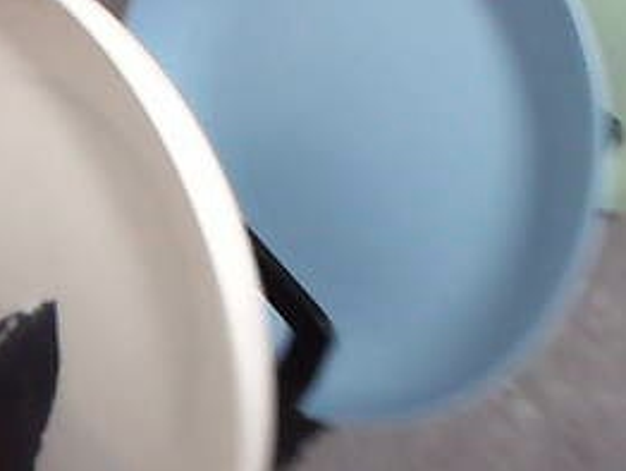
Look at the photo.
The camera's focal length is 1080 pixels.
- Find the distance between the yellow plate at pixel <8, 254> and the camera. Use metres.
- 0.342 m.
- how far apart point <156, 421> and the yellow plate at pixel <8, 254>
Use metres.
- 0.074 m.
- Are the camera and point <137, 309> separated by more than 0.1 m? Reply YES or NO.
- YES.
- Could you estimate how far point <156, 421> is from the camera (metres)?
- 0.308 m.
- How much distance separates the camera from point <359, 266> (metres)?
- 0.395 m.
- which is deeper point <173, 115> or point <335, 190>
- Point <335, 190>.
